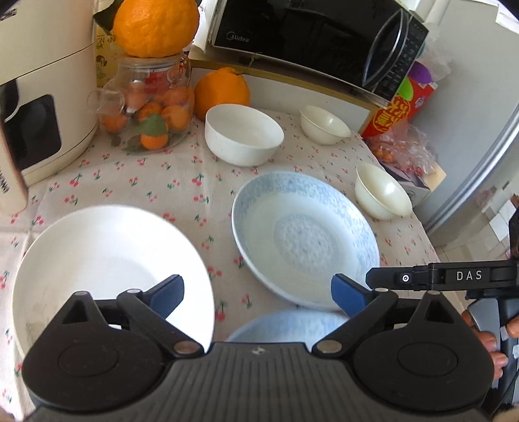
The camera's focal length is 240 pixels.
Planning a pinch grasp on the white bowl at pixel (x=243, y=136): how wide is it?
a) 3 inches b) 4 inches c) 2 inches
b) 4 inches
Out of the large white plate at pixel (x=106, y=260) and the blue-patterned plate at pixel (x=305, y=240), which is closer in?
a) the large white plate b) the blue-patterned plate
a) the large white plate
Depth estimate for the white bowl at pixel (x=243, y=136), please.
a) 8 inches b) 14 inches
b) 14 inches
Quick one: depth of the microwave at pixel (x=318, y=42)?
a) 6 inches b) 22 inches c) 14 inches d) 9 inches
c) 14 inches
